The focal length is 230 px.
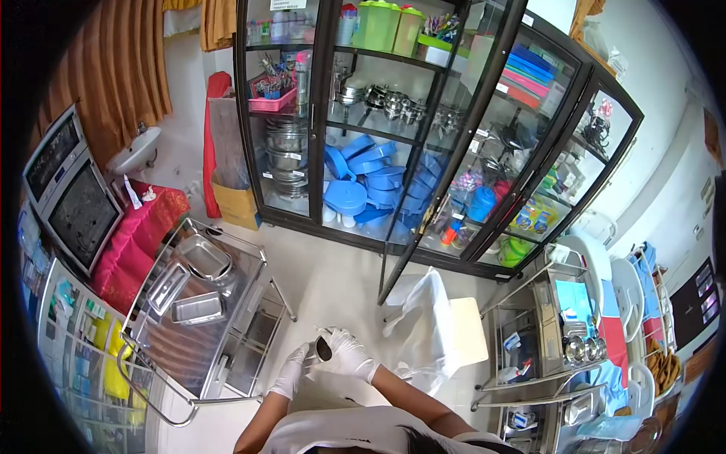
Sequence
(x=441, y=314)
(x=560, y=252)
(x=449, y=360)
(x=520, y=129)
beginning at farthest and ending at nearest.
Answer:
(x=520, y=129) > (x=560, y=252) > (x=441, y=314) > (x=449, y=360)

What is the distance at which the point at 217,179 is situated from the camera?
1.556 m

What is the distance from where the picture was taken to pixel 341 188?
1.487 m

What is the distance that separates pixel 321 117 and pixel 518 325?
83.94 inches

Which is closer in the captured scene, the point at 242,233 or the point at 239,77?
the point at 239,77

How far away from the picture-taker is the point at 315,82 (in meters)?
0.811

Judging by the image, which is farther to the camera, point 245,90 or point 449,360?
point 245,90

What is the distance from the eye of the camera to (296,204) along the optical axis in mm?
1572

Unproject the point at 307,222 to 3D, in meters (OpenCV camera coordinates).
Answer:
(-0.489, -0.043, 1.640)

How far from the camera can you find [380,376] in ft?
1.314

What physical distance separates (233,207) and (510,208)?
1.896 metres

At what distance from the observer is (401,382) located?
1.290 ft

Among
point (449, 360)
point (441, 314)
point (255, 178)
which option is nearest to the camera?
point (449, 360)

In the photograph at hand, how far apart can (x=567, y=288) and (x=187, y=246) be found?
1760 millimetres

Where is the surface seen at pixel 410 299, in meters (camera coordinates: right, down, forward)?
(0.146, 0.298, 0.940)

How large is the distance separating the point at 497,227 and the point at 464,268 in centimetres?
46.6

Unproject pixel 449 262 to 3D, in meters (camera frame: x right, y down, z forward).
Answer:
(0.539, 0.244, 1.620)

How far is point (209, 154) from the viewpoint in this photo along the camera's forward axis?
1438 mm

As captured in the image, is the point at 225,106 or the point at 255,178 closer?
the point at 225,106

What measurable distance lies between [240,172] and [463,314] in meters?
1.702

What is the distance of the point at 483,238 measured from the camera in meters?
1.359

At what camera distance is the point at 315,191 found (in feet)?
4.332

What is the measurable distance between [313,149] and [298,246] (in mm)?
955
